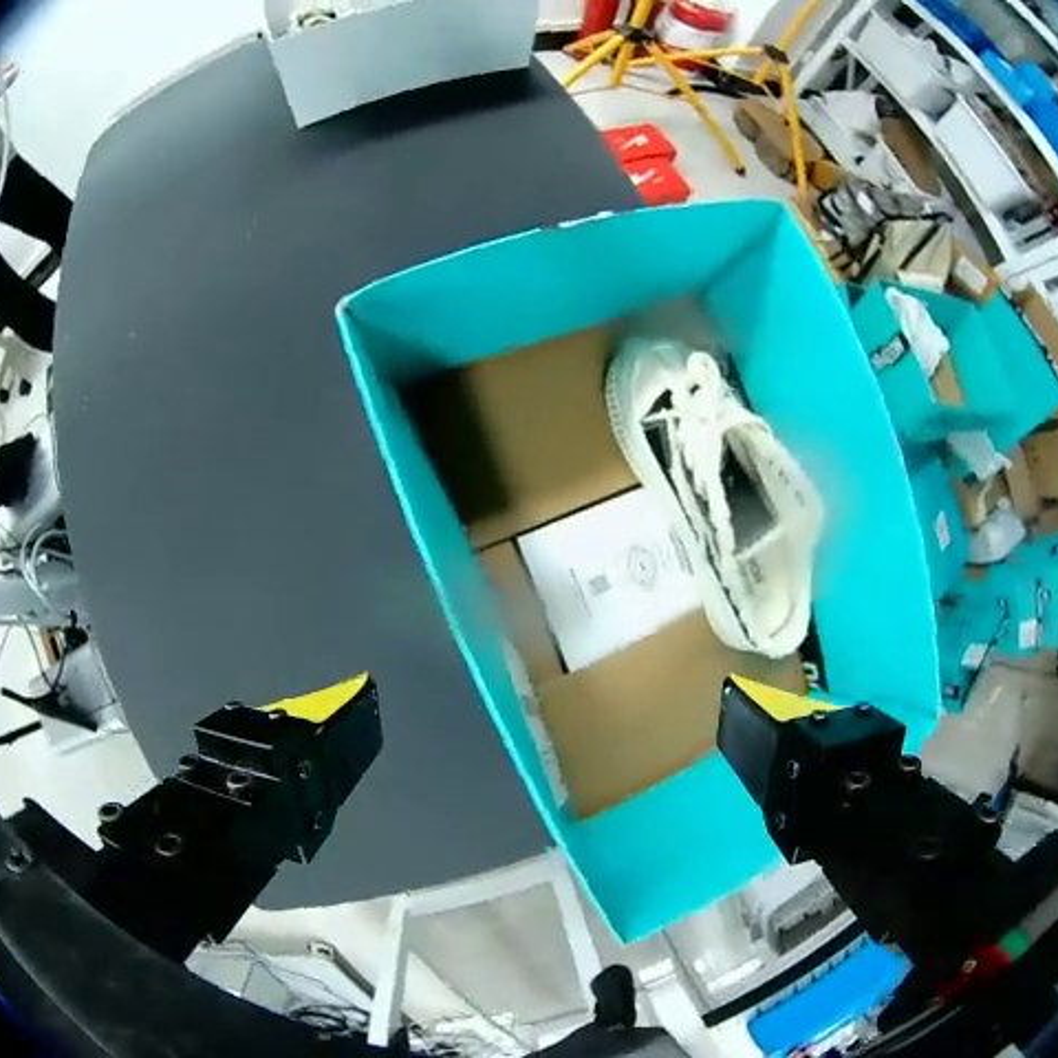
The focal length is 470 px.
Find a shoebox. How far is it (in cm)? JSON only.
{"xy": [479, 351], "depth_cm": 32.4}
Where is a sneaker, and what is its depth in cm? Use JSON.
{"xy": [715, 463], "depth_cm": 28.1}
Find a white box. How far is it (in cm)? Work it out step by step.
Location: (611, 571)
Opposite edges: (587, 510), (641, 637)
Size in the image = sqrt((641 - 587)^2 + (637 - 510)^2) = 138 px
Physical size: about 11.2 cm
Distance = focal length * physical size / size in the image = 470 * 11.2 / 138 = 38.1 cm
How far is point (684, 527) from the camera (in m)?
0.343
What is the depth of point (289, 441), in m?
0.325
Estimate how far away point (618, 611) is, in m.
0.360
